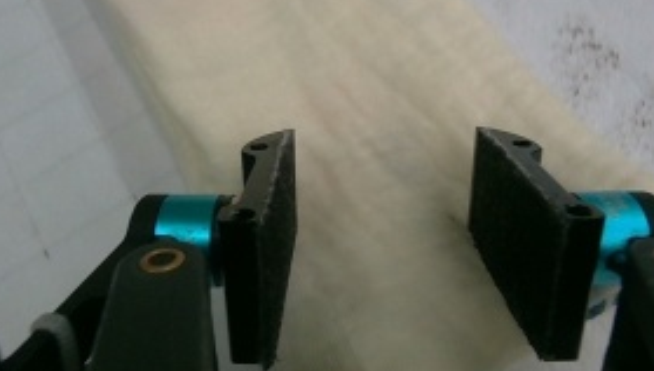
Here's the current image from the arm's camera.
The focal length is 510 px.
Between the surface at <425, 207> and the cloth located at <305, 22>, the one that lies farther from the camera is the cloth located at <305, 22>.
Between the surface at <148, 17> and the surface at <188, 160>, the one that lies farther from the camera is the surface at <148, 17>.
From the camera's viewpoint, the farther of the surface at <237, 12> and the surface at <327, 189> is the surface at <237, 12>.
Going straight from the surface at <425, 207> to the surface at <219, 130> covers 2 in.
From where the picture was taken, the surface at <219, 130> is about 5 in away.
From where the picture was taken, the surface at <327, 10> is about 6 in away.
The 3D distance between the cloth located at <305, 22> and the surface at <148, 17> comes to 2 in.
